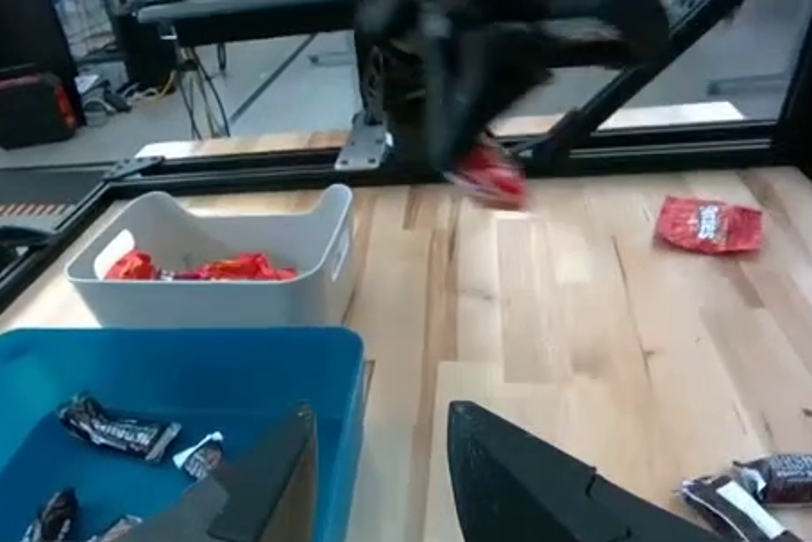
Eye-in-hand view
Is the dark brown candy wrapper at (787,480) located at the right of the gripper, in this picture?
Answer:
yes
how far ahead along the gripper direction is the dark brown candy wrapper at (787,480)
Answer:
5.6 inches
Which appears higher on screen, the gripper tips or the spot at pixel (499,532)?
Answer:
the gripper tips
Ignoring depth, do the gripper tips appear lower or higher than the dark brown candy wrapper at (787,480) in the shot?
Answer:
higher
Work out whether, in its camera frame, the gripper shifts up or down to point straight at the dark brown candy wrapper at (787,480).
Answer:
down
